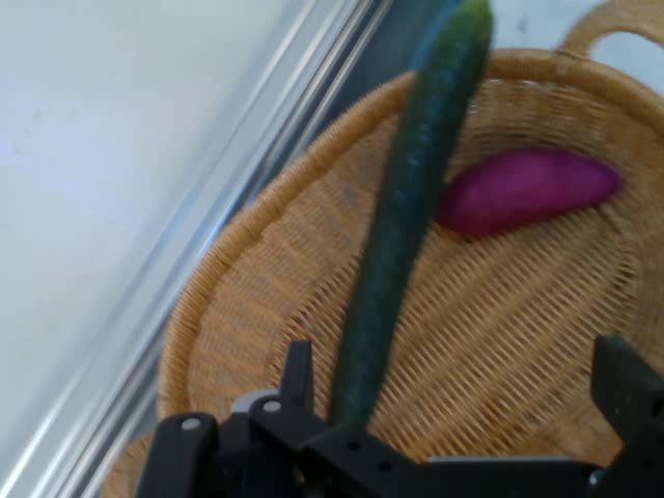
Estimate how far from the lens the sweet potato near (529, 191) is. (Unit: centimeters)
Roughly 38.9cm from the viewpoint.

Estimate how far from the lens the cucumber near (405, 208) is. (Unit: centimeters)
Roughly 38.5cm from the viewpoint.

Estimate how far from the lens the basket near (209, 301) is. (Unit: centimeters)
Roughly 43.3cm from the viewpoint.

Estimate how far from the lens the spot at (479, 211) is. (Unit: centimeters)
Roughly 39.7cm from the viewpoint.

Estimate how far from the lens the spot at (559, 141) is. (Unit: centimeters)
Roughly 41.4cm from the viewpoint.

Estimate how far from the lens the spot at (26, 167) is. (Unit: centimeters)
Roughly 50.2cm from the viewpoint.

